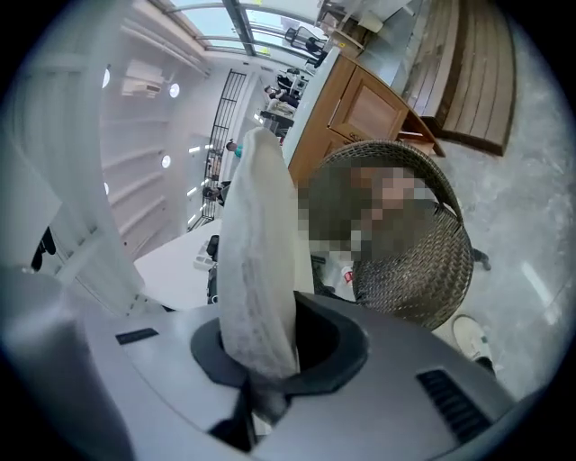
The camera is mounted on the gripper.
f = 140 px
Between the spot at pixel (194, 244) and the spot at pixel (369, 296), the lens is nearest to the spot at pixel (369, 296).
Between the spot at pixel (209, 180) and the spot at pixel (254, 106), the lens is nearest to the spot at pixel (254, 106).
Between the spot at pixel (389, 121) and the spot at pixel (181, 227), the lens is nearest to the spot at pixel (389, 121).
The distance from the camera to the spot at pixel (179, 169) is 473 cm.
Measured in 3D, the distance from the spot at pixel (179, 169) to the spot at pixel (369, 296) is 715 cm.
